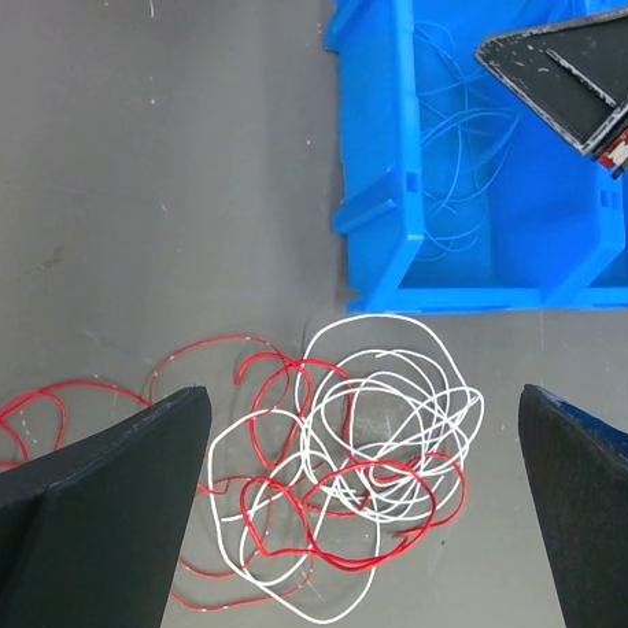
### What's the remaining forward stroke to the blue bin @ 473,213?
about 27.2 cm

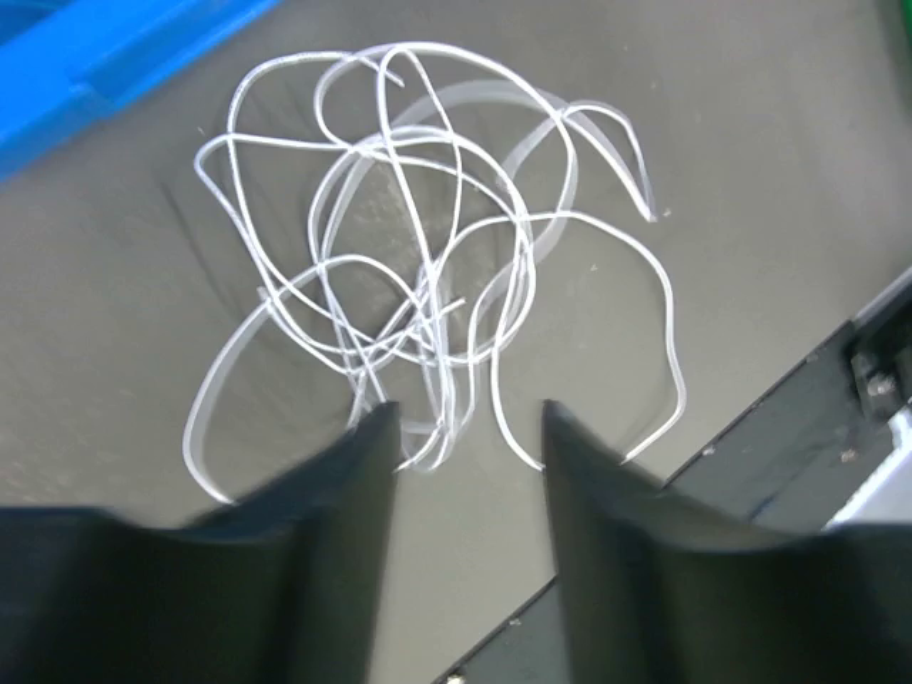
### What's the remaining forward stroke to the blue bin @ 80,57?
about 5.7 cm

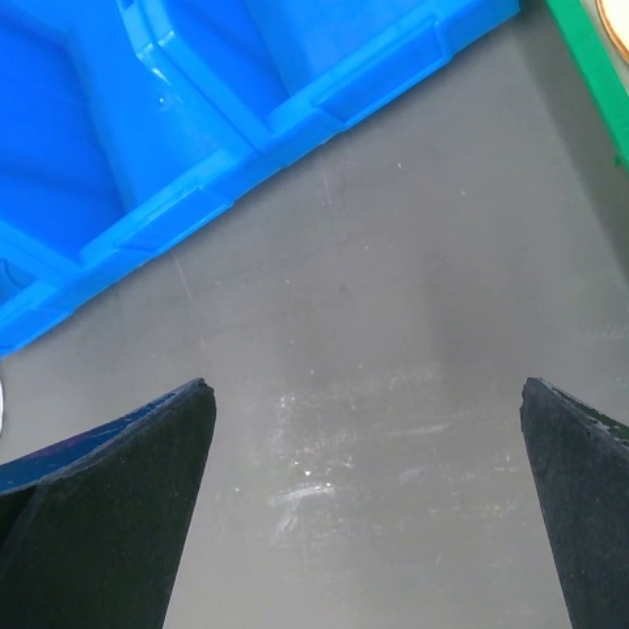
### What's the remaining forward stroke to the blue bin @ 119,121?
about 28.1 cm

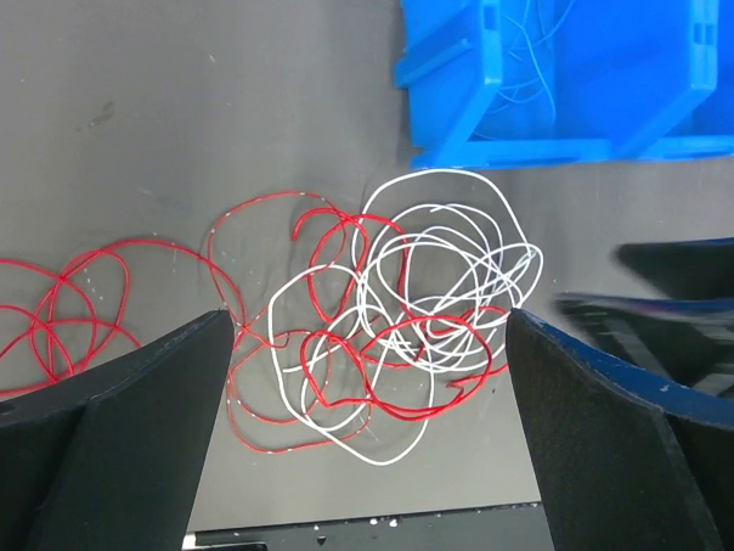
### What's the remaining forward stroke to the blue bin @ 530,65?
about 26.7 cm

